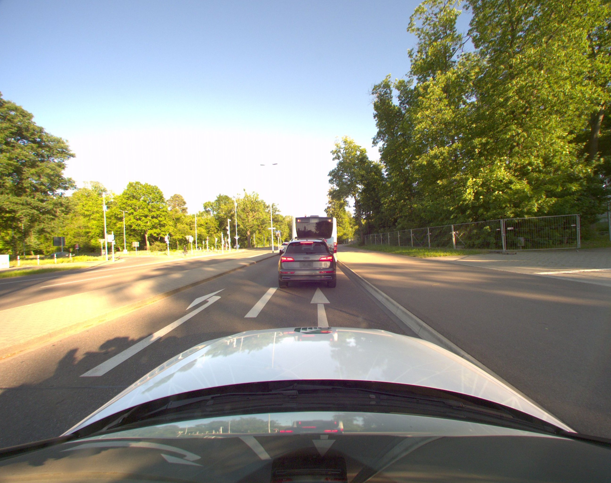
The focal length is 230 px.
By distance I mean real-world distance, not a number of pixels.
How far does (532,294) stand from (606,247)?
51.9 feet

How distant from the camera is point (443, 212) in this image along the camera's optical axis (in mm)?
19467

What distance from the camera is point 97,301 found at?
5.60 metres

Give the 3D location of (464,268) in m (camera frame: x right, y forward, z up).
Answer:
(5.93, 8.78, -1.10)

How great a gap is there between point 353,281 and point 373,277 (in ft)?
2.40

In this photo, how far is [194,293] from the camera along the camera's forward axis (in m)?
7.02

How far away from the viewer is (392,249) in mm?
21519

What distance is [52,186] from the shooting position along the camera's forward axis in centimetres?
2719

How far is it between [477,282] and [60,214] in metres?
40.8

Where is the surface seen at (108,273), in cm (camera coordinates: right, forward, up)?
(-1137, 1290, -187)

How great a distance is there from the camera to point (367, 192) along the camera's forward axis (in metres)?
44.6

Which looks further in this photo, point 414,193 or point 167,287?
point 414,193

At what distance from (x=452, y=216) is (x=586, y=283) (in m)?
12.9

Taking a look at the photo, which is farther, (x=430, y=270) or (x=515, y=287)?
(x=430, y=270)

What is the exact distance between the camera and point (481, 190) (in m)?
16.4

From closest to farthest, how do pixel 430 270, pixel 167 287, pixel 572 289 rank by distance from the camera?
1. pixel 572 289
2. pixel 167 287
3. pixel 430 270

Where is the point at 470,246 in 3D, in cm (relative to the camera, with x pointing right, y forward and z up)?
(1169, 1665, -43)

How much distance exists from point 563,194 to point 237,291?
2076 centimetres

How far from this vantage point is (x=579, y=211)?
1520 cm

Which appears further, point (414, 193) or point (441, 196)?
point (414, 193)

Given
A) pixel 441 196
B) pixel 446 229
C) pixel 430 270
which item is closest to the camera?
pixel 430 270

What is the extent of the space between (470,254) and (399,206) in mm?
15341

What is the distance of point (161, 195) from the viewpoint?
69535 mm
